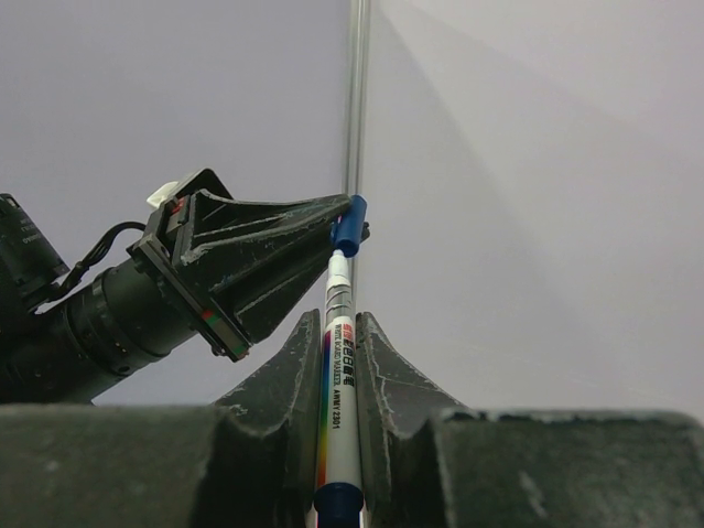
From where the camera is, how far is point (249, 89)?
0.822 m

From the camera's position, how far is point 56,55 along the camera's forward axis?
2.401ft

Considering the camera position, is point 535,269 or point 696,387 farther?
point 535,269

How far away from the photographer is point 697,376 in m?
0.625

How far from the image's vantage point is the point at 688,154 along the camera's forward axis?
0.614 m

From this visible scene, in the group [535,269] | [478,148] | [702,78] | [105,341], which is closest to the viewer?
[105,341]

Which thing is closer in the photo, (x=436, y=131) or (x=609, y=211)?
(x=609, y=211)

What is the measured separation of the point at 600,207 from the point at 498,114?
22.2 centimetres

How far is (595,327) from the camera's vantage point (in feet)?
2.312

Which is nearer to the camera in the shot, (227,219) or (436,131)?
(227,219)

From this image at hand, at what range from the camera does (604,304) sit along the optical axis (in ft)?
2.280

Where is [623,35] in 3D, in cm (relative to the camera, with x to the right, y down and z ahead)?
(37.0, -31.2, 65.2)

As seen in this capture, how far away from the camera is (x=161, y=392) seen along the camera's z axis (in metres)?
0.750

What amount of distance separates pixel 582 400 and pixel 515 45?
22.07 inches

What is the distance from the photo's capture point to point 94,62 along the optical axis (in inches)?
29.00

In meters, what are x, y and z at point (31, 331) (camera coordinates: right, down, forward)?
(-0.170, 0.036, 0.248)

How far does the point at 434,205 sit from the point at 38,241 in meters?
0.701

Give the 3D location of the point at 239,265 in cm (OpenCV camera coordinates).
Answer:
(-5.2, 0.1, 22.1)

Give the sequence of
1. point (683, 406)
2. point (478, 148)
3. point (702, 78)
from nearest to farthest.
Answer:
point (702, 78), point (683, 406), point (478, 148)

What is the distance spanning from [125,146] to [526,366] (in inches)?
28.82

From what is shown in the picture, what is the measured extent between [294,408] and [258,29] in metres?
0.881

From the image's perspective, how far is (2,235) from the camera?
23.8 cm

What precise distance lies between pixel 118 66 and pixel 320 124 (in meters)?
0.363
